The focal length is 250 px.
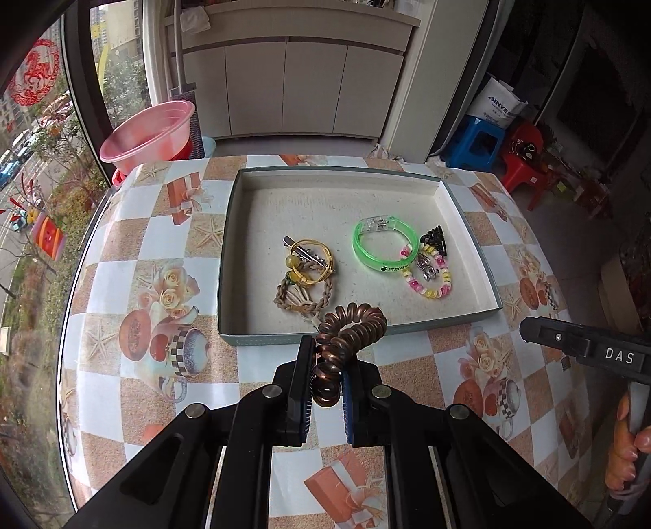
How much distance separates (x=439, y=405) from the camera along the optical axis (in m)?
0.209

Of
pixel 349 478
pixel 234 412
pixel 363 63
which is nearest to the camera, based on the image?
pixel 234 412

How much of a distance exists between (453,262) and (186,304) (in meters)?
0.314

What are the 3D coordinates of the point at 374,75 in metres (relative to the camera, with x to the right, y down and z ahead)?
(0.234, -1.030, 0.953)

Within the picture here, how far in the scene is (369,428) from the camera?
2.70 inches

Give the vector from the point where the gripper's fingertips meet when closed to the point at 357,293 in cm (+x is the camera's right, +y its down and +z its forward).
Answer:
(3.0, -1.9, 12.3)

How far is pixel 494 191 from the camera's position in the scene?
0.410 m

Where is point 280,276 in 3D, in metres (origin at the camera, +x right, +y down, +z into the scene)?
(-0.048, -0.002, 0.252)

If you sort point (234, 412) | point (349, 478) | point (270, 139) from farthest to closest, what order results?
point (270, 139), point (349, 478), point (234, 412)

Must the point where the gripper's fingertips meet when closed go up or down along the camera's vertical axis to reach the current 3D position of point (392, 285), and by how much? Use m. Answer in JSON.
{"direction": "up", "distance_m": 0.027}

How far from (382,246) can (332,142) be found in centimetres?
131.3

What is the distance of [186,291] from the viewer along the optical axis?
22.8 centimetres

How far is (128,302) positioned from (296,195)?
24.4 centimetres

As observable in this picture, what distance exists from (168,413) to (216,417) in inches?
6.29

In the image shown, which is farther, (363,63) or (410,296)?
(363,63)

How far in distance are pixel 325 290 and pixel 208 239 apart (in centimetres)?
14.9

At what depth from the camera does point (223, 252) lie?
0.729ft

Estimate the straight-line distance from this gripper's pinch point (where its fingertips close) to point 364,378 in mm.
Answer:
42

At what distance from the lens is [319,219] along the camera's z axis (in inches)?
11.64

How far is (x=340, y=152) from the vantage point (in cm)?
130.1

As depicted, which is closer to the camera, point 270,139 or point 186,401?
point 186,401

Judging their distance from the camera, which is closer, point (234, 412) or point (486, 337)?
point (234, 412)

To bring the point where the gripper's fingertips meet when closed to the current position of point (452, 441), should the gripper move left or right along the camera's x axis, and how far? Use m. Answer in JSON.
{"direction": "right", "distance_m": 0.037}

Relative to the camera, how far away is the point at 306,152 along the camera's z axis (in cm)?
126.5

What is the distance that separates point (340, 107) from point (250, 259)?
1261 millimetres

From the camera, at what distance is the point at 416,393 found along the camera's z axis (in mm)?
213

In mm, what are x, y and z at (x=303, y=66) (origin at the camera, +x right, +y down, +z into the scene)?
(-120, -1018, 885)
